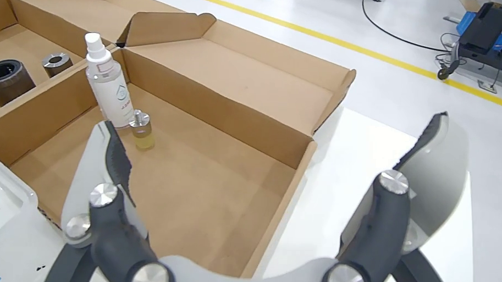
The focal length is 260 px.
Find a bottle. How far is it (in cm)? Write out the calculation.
Location: (104, 73)
Endpoints: (91, 86), (123, 74)
Apparent size = sqrt((123 - 91)^2 + (86 - 74)^2) = 34 px
Physical size ≈ 4.1 cm
Depth = focal length * physical size / apparent size = 260 * 4.1 / 34 = 31.4 cm
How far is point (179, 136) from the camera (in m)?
0.38
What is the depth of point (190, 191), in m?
0.32
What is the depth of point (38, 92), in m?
0.32
